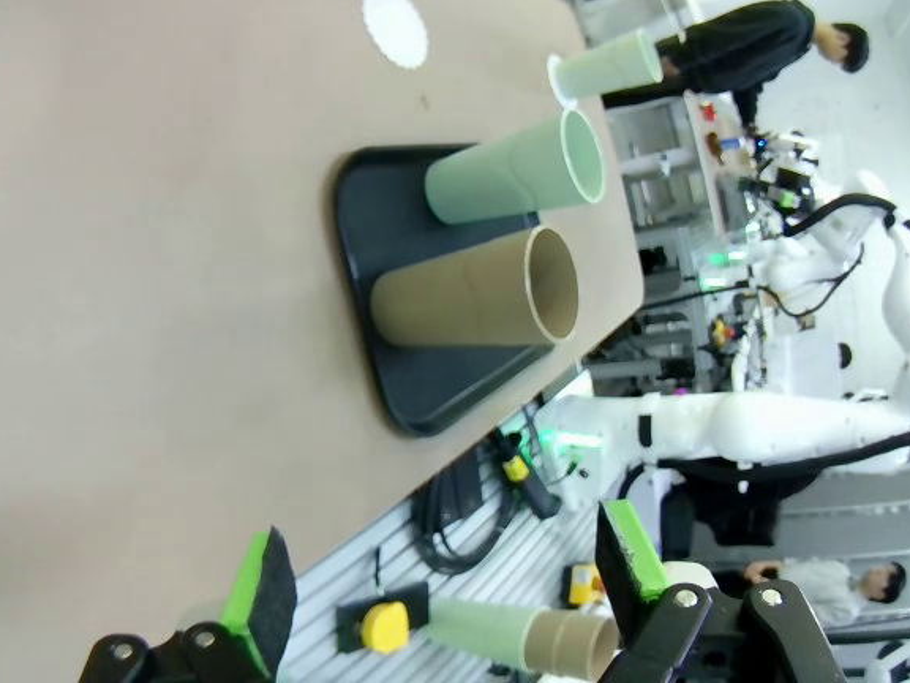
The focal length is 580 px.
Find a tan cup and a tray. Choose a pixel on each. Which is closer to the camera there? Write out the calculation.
Tan cup: pixel (506, 291), depth ≈ 38.5 cm
Tray: pixel (387, 225), depth ≈ 51.5 cm
Depths: 38.5 < 51.5
Closer: tan cup
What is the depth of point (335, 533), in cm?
43.1
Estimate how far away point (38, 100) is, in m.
0.285
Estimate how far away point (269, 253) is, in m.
0.416
